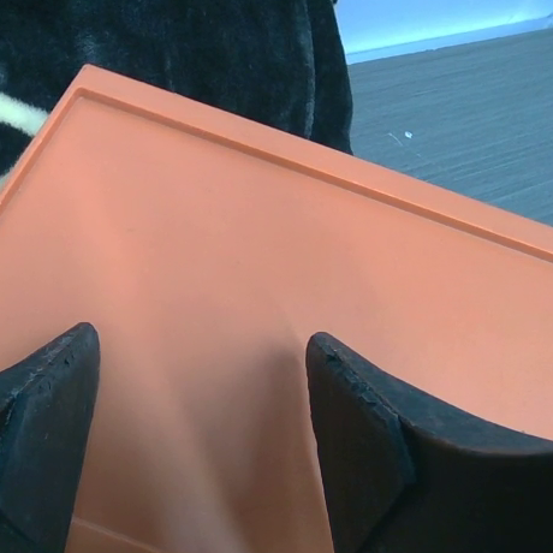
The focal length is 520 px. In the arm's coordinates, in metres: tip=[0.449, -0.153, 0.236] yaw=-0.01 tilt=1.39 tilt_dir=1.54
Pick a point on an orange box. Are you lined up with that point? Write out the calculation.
Orange box: pixel (186, 230)
Going straight down, the gripper lands at: (194, 354)
Offset right in the image ≈ -0.003 m
Offset up in the image ≈ 0.043 m
Image right, in the arm's axes = (cos(yaw), sin(yaw)) = (cos(-0.01), sin(-0.01)) = (1.000, -0.010)
Image up, in the arm's axes = (-sin(yaw), cos(yaw)) = (0.010, 1.000)
Move = offset right * image right + offset up * image up = -0.003 * (1.000, -0.010) + 0.043 * (0.010, 1.000) = (-0.003, 0.043) m
Target = tip + move = (0.449, -0.153) + (-0.003, 0.043) = (0.446, -0.110) m
Distance to move = sqrt((-0.003)^2 + 0.043^2) = 0.043 m
Lined up (within 0.02 m)? 0.043 >= 0.02, so no
